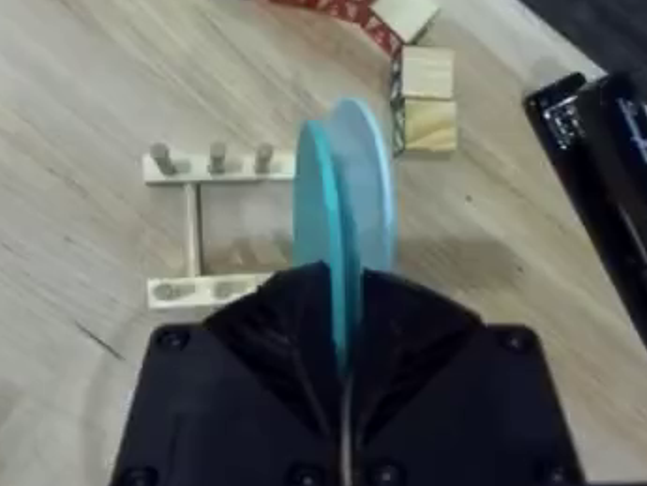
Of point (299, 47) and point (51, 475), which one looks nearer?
point (51, 475)

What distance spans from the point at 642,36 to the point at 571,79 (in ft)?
3.795

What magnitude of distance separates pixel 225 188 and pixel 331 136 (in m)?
0.079

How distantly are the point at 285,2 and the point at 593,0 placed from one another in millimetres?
1201

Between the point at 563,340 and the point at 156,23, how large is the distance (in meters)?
0.306

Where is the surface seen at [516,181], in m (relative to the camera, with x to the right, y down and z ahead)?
(0.119, -0.038, 0.420)

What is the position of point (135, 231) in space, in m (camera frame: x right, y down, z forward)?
(-0.104, -0.006, 0.385)

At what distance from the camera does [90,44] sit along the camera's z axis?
0.388 meters

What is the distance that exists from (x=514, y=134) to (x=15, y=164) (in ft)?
0.954

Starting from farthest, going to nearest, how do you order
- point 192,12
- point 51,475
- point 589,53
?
point 589,53 > point 192,12 > point 51,475

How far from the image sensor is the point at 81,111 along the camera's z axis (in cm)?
38.5

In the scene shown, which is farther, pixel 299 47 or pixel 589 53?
pixel 589 53

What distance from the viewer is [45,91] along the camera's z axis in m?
0.383

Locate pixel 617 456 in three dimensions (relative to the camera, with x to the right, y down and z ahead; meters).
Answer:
(0.181, 0.131, 0.418)

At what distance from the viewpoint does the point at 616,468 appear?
0.417 meters

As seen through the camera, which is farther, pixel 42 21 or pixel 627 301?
pixel 627 301

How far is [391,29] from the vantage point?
0.384 metres

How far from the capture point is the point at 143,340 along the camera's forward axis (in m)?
0.382

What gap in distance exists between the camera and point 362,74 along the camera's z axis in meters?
0.410

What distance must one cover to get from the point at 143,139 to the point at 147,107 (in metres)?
0.018

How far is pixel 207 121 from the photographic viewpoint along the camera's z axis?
1.295 feet

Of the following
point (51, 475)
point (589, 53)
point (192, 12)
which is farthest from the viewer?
point (589, 53)

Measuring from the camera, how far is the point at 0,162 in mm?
377
